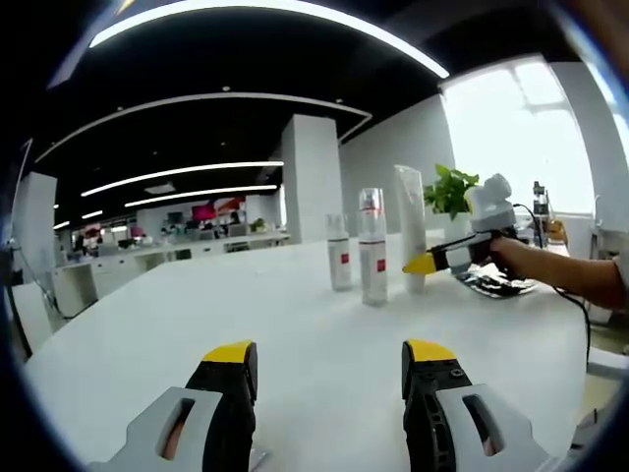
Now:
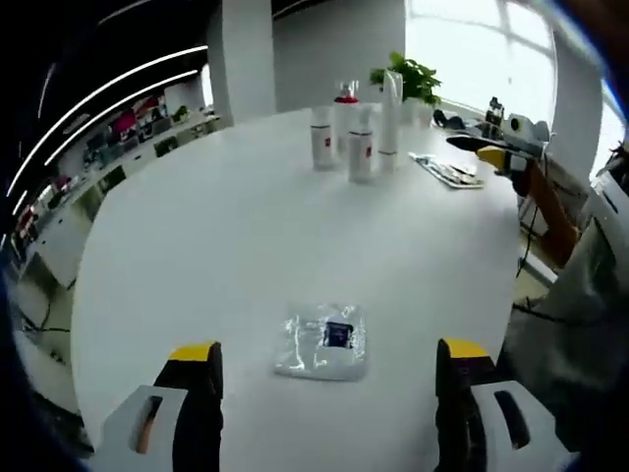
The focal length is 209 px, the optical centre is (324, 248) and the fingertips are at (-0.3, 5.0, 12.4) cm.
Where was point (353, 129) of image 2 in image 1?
[362, 238]
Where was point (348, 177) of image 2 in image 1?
[362, 298]
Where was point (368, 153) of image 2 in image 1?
[380, 268]
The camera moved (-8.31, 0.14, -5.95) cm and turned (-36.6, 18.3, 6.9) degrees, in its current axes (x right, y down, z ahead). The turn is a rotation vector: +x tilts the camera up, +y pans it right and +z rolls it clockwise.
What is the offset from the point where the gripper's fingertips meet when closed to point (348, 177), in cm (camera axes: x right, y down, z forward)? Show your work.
In image 1: (362, 298)
Lens distortion: small
Without the rotation = (362, 298) rotated by (36.6, -18.3, -6.9) degrees = (290, 157)
Disparity in x = 290 - 348 = -58 px
Pixels from centre = 290 - 324 = -34 px
Depth = (focal length * move right - pixels from centre * move ahead) / disparity = (209 * (-8.31) - (-34) * (-5.95)) / (-58) = (-1736.79 - 202.3) / (-58) = -1939.09 / (-58) = 33.4 cm
Right of the camera ≈ 4.0 cm
Down from the camera ≈ -11.8 cm
From the fingertips = (right, down, depth) - fingertips = (4.0, -11.8, 33.4) - (-0.3, 5.0, 12.4) = (4.3, -16.8, 21.0) cm
Between the fingers? no
